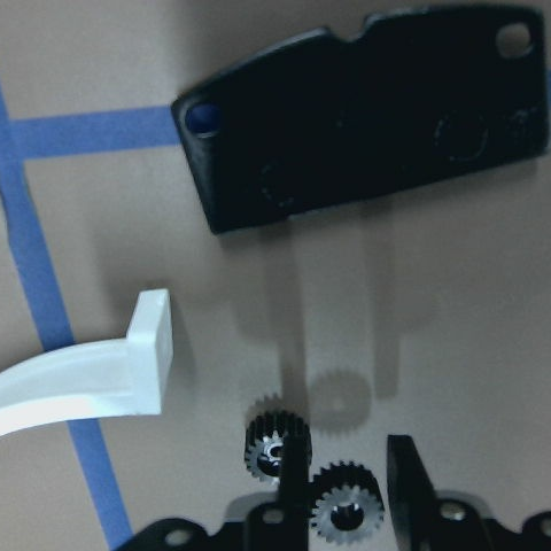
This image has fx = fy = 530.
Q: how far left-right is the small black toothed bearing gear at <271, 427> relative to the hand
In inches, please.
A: Around 0.9 in to the left.
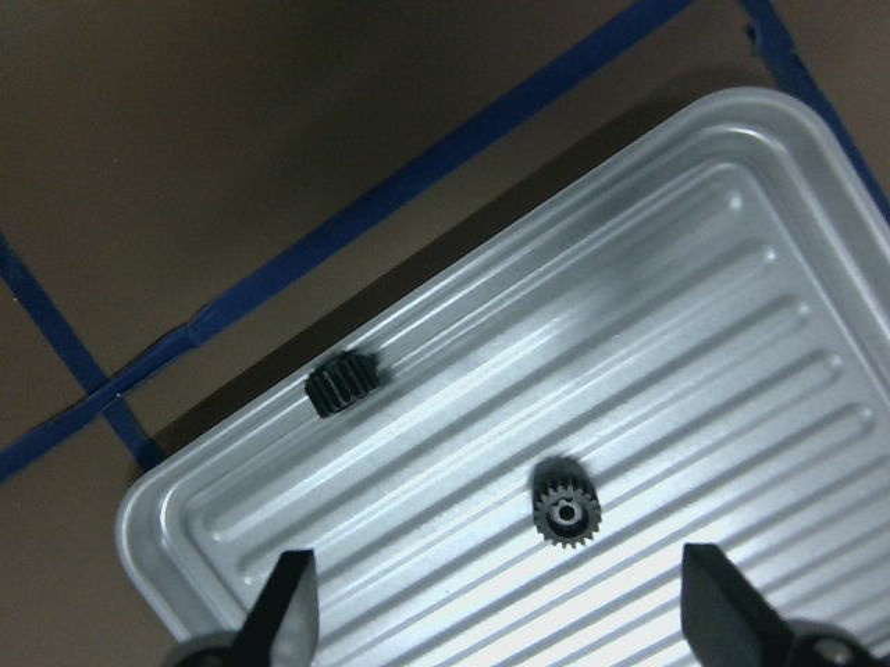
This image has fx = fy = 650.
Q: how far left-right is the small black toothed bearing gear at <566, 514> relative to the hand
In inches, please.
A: Around 1.1 in to the right.
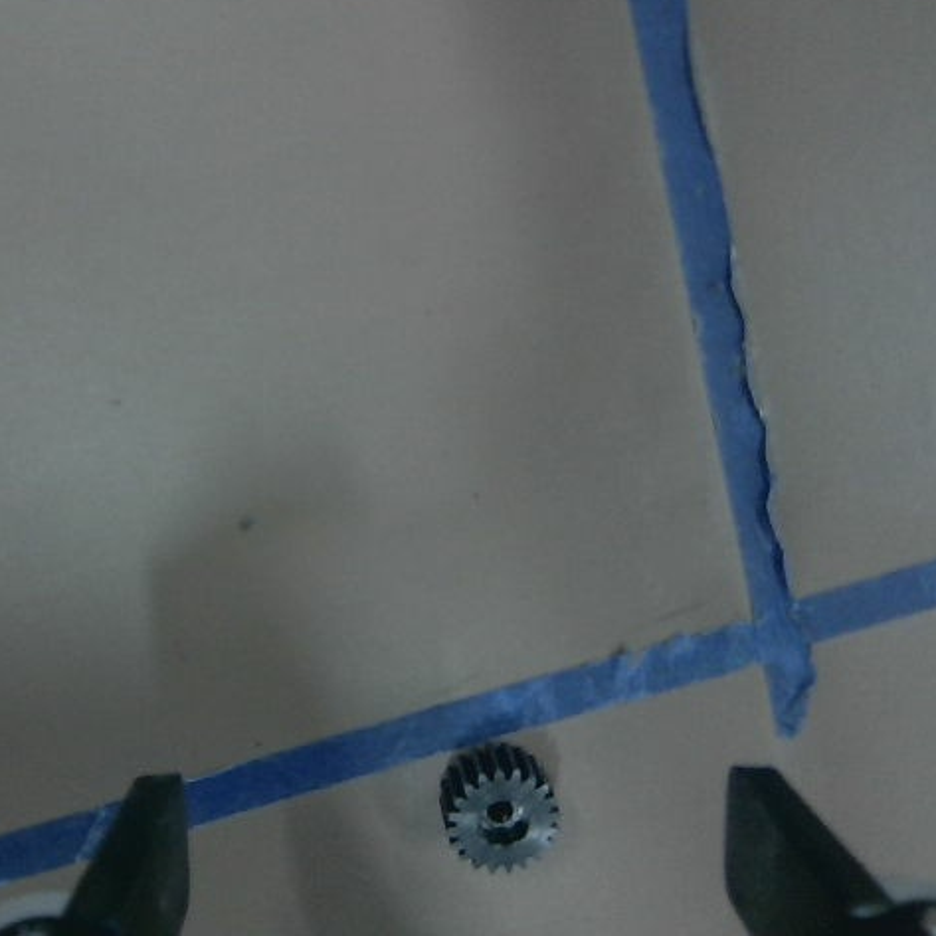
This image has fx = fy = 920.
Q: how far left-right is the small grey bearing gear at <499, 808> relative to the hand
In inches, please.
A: Around 0.4 in to the right.
